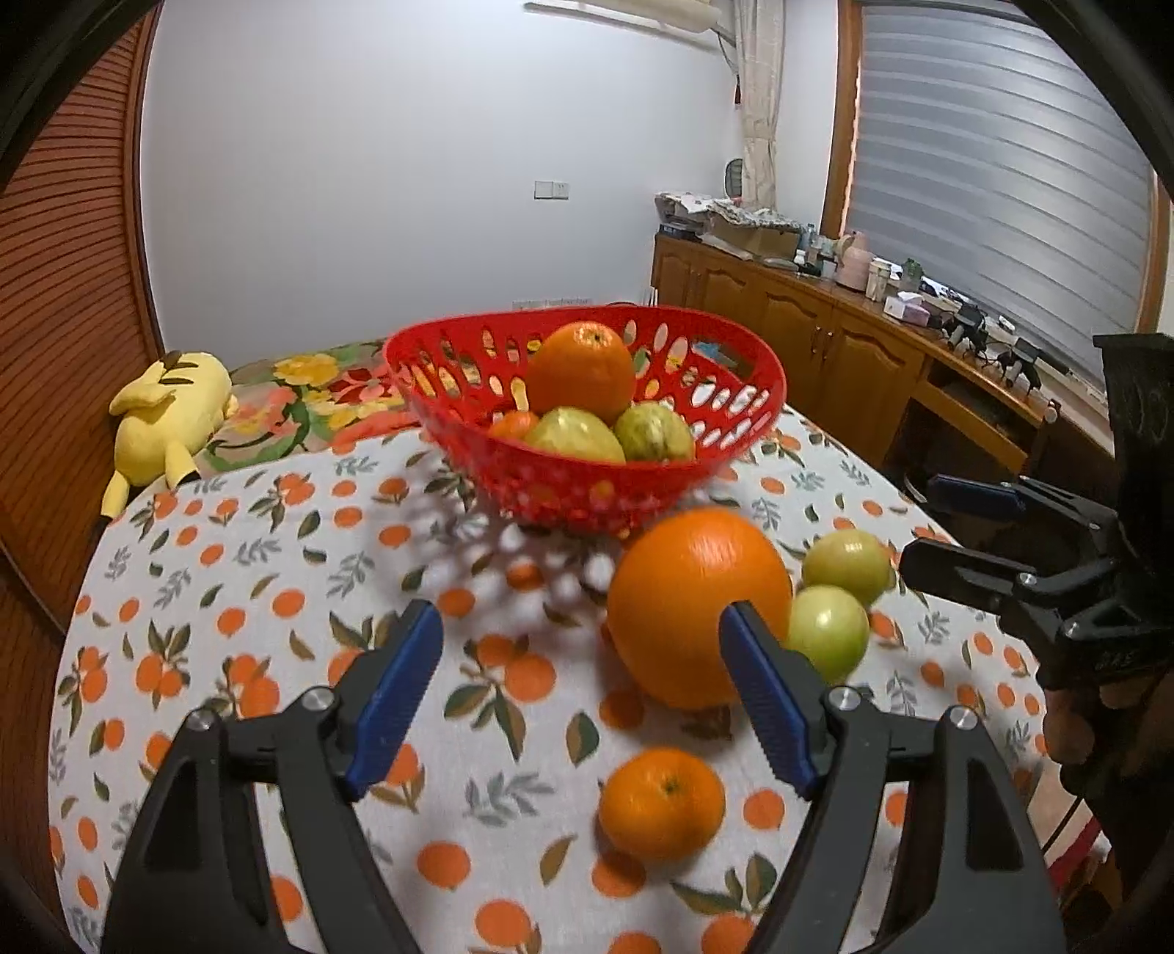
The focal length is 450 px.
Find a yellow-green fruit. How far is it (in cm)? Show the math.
Position in the image: (569, 432)
Endpoints: (534, 426), (616, 439)
Apparent span = sqrt((616 - 534)**2 + (439 - 426)**2) = 83 px
Real span ~ 4.8 cm
Depth = focal length * real span / apparent span = 450 * 4.8 / 83 = 26.0 cm
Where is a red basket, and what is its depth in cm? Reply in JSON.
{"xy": [462, 369], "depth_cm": 31.8}
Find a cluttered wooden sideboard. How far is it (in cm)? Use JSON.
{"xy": [866, 376], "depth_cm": 124.7}
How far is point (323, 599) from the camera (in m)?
0.217
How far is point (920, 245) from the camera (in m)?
1.241
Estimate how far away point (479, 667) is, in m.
0.200
